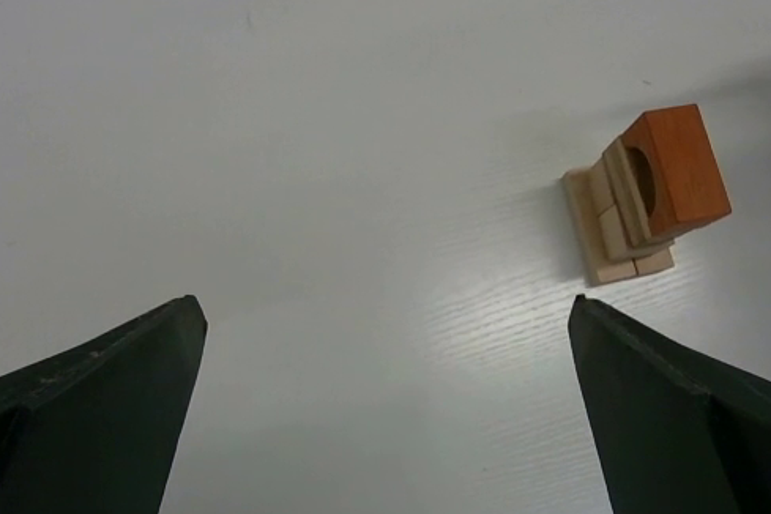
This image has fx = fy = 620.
| tool tip to the wood block tower at (655, 188) | 22.0 cm. |
